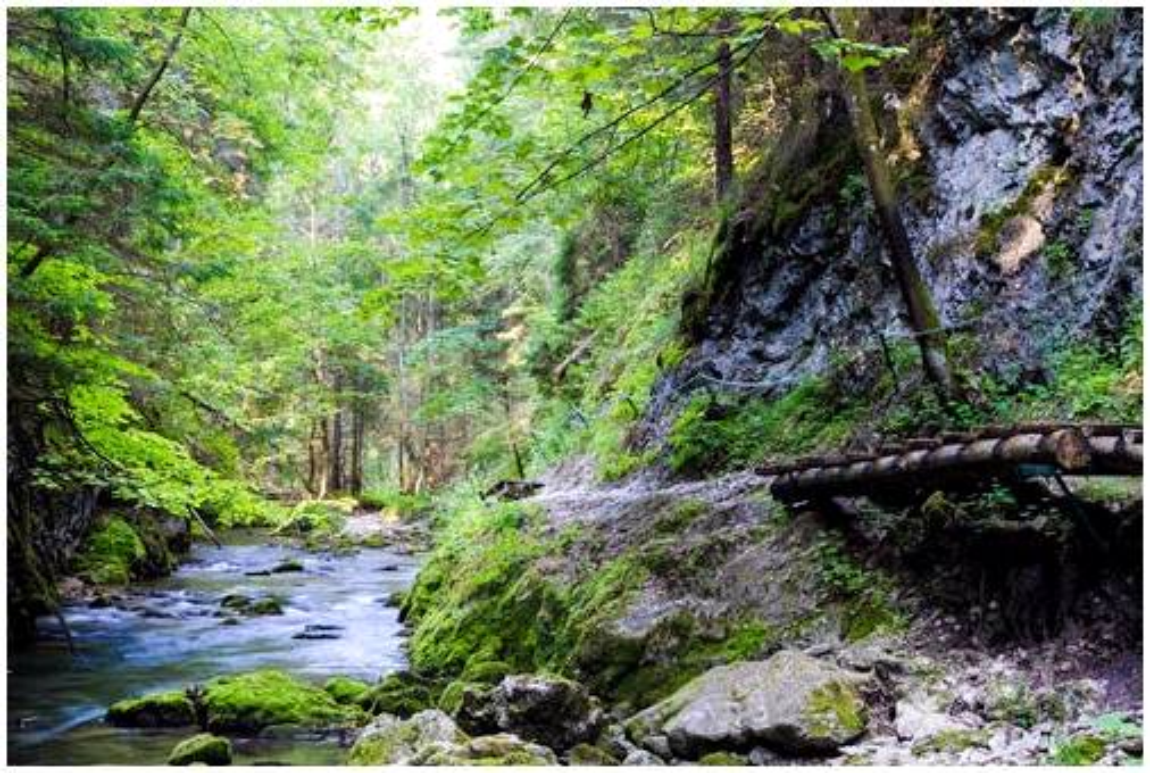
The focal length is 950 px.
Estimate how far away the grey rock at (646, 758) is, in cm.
593.0
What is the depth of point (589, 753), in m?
5.949
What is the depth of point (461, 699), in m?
7.531
